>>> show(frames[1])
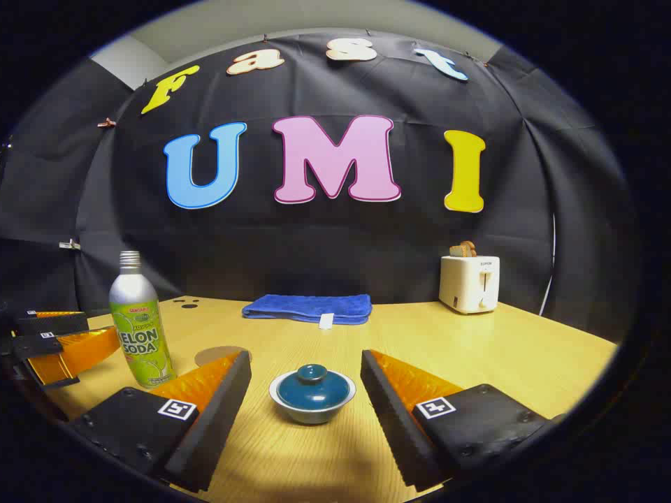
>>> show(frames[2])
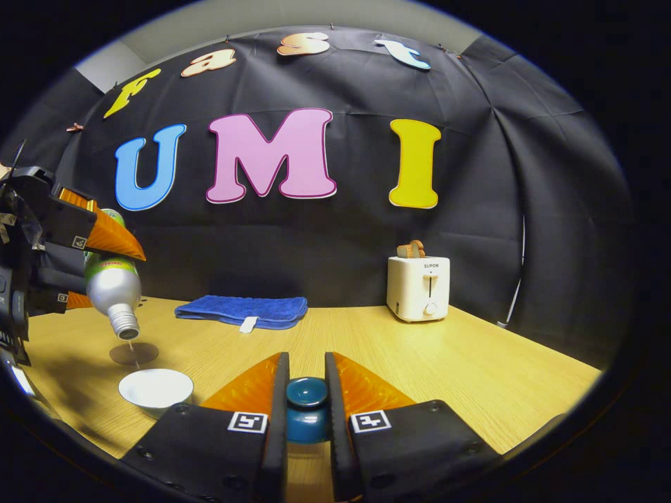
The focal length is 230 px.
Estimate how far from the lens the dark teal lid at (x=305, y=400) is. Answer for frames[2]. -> 8.4 cm
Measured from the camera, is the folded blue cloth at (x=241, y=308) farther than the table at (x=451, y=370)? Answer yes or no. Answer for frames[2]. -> Yes
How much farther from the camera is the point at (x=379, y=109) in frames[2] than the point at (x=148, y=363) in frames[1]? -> 41.4 cm
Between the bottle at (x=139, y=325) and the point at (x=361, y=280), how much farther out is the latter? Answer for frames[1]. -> 58.9 cm
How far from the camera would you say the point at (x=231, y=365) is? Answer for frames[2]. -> 29.7 cm
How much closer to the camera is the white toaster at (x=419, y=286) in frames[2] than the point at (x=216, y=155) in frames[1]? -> 15.4 cm
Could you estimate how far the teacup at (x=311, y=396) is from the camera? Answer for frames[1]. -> 15.9 cm
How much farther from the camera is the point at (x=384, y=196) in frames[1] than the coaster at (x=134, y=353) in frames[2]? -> 43.5 cm
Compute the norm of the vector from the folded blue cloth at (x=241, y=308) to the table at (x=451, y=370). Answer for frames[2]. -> 56.3 cm
